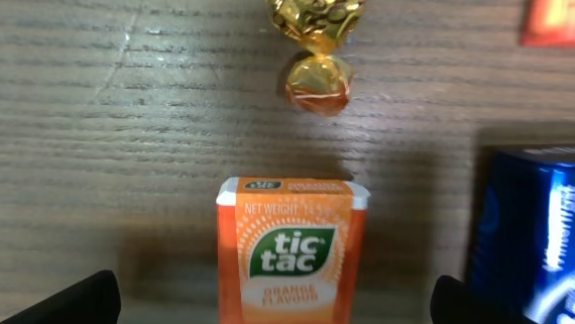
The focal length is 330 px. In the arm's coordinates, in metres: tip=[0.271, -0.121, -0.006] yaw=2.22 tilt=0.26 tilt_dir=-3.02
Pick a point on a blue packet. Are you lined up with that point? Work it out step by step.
Blue packet: pixel (544, 243)
Going straight down, the gripper lands at: (268, 286)
Error right in the image ≈ 0.063 m
Error up in the image ≈ 0.024 m
Image right, in the arm's axes = (cos(yaw), sin(yaw)) = (cos(2.22), sin(2.22)) = (-0.605, 0.797)
Image up, in the arm's axes = (-sin(yaw), cos(yaw)) = (-0.797, -0.605)
Move = error right × image right + error up × image up = 0.063 × (-0.605, 0.797) + 0.024 × (-0.797, -0.605) = (-0.057, 0.036) m
New position = tip + move = (0.271, -0.121) + (-0.057, 0.036) = (0.214, -0.085) m
Distance to move = √((-0.057)² + 0.036²) = 0.067 m
Lined up (within 0.02 m)? 0.067 ≥ 0.02, so no
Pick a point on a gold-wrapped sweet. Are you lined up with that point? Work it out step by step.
Gold-wrapped sweet: pixel (317, 47)
Going straight down, the gripper lands at: (268, 286)
Error right in the image ≈ 0.011 m
Error up in the image ≈ 0.069 m
Image right, in the arm's axes = (cos(yaw), sin(yaw)) = (cos(2.22), sin(2.22)) = (-0.605, 0.797)
Image up, in the arm's axes = (-sin(yaw), cos(yaw)) = (-0.797, -0.605)
Move = error right × image right + error up × image up = 0.011 × (-0.605, 0.797) + 0.069 × (-0.797, -0.605) = (-0.062, -0.033) m
New position = tip + move = (0.271, -0.121) + (-0.062, -0.033) = (0.209, -0.154) m
Distance to move = √((-0.062)² + (-0.033)²) = 0.070 m
Lined up (within 0.02 m)? 0.070 ≥ 0.02, so no
